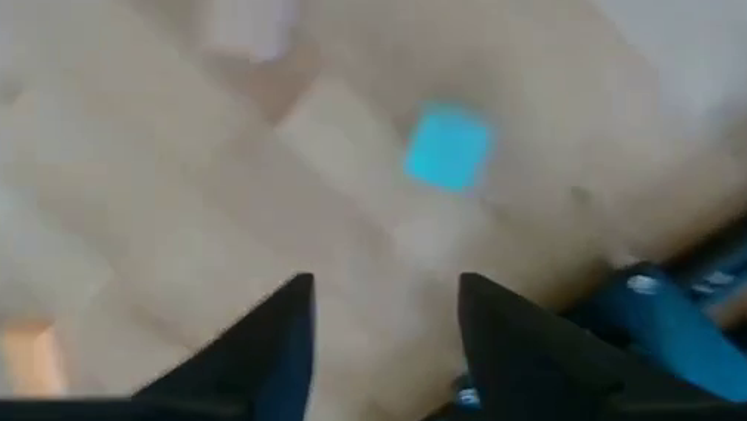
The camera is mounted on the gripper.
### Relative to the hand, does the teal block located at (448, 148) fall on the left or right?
right

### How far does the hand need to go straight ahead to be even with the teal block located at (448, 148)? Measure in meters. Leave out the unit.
0.130

